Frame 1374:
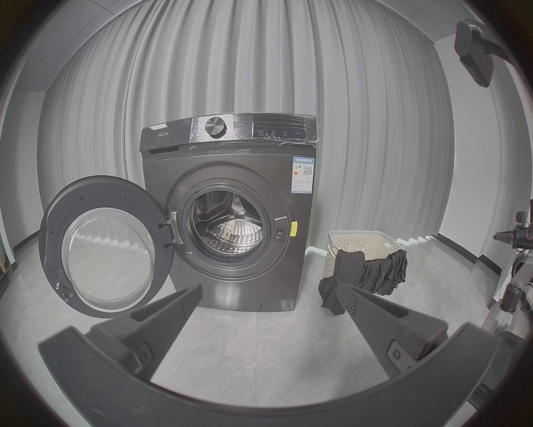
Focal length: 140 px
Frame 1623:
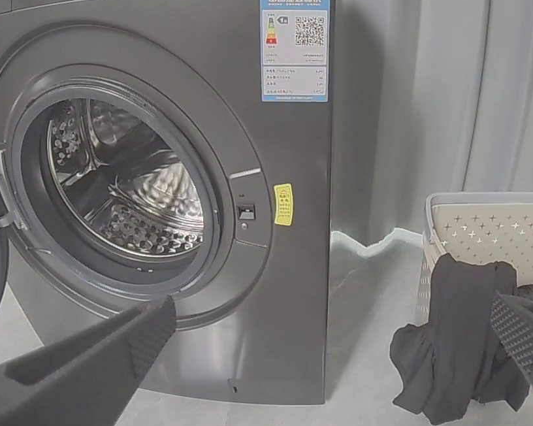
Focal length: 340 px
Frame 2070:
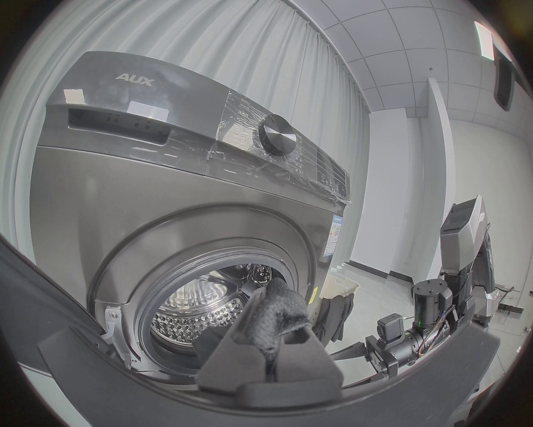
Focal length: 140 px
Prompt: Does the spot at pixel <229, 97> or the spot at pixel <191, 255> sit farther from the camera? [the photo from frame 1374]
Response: the spot at pixel <229, 97>

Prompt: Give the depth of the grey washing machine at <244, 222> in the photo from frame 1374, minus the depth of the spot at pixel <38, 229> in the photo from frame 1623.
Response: 29.7 centimeters

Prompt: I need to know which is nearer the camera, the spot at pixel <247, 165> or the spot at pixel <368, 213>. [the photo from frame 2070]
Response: the spot at pixel <247, 165>

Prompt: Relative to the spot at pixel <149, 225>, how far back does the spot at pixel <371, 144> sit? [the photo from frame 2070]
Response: 187.2 centimeters

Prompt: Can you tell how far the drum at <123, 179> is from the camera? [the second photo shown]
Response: 78.4 centimeters

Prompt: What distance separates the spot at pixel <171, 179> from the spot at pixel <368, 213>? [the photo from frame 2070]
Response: 259.0 centimeters

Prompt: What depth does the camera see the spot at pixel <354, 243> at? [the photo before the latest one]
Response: 108.5 centimeters

